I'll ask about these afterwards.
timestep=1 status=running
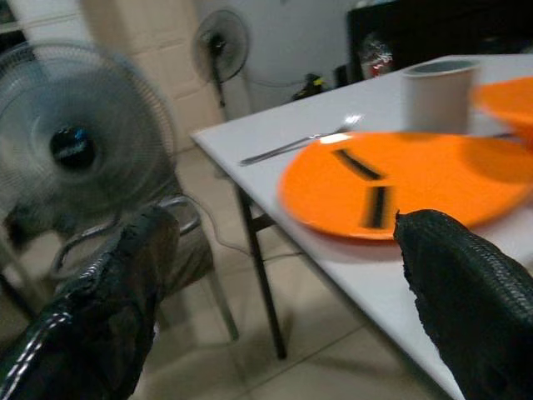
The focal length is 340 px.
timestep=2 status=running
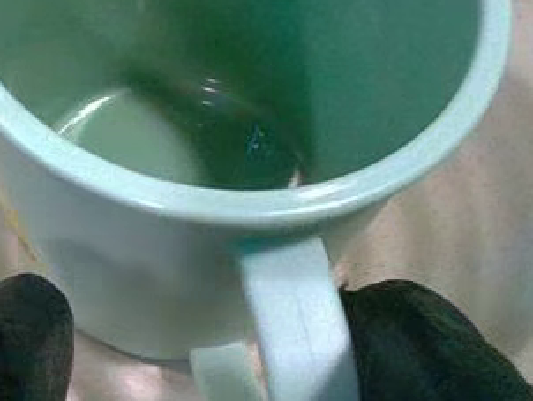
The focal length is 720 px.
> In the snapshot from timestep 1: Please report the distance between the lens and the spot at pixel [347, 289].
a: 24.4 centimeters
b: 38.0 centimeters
a
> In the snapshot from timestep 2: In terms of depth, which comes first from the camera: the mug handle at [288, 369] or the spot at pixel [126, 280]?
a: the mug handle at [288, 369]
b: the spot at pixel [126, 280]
a
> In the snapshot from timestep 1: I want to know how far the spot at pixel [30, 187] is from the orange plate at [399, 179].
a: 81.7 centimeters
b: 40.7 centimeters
a
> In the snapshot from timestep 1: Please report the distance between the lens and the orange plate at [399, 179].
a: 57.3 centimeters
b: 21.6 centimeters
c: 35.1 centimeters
c
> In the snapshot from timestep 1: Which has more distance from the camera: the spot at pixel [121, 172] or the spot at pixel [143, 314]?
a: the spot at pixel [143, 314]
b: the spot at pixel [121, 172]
b
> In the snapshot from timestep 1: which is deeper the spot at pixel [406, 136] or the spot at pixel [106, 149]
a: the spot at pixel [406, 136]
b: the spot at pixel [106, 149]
b
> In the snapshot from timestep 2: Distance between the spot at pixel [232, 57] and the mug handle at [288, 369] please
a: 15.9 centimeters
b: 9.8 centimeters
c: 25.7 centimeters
b
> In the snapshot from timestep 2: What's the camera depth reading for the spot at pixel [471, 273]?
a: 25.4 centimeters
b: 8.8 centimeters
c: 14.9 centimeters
c
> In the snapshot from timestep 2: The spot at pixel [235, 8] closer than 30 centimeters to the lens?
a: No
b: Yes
b
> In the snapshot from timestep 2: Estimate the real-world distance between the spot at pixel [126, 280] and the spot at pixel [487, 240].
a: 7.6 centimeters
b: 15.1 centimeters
a
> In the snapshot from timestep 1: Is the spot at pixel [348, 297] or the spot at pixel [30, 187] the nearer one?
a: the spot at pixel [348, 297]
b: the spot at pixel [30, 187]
a
